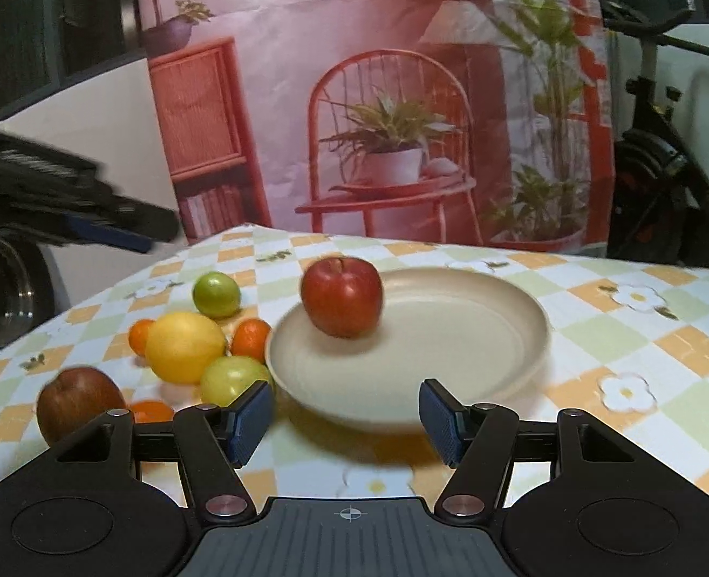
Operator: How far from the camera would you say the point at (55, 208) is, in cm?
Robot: 14.5
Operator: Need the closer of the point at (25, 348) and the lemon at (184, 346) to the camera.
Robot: lemon at (184, 346)
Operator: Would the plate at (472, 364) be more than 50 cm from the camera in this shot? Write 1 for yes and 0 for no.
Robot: 0
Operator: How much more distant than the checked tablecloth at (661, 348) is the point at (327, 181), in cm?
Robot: 69.2
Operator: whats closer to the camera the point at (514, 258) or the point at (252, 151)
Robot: point at (514, 258)
